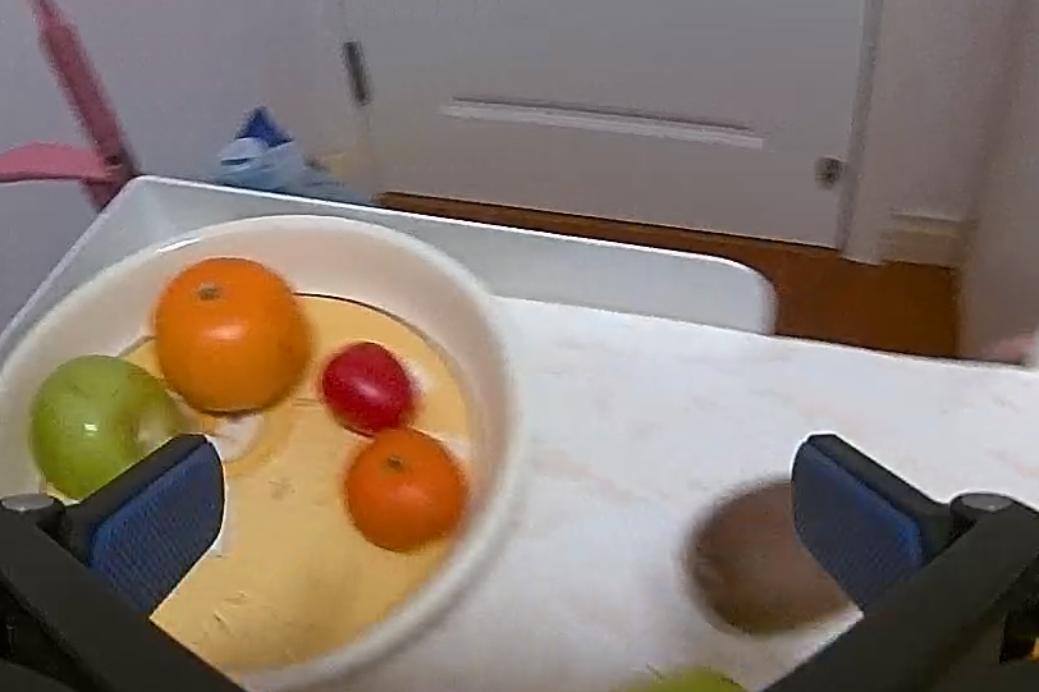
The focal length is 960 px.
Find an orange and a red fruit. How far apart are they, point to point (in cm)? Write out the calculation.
Orange: at (228, 320), depth ≈ 32.3 cm
Red fruit: at (362, 384), depth ≈ 32.1 cm
Difference across the image ≈ 5.2 cm
Depth difference = 32.3 - 32.1 = 0.2 cm
Distance = √(difference across the image² + depth difference²) = √(5.2² + 0.2²) = 5.2 cm
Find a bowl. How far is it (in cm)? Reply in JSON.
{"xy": [384, 269], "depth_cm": 36.8}
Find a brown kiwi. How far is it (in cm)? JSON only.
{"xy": [754, 574], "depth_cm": 25.0}
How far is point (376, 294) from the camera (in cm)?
37.2
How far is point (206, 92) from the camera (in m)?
1.225
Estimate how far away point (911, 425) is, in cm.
31.2
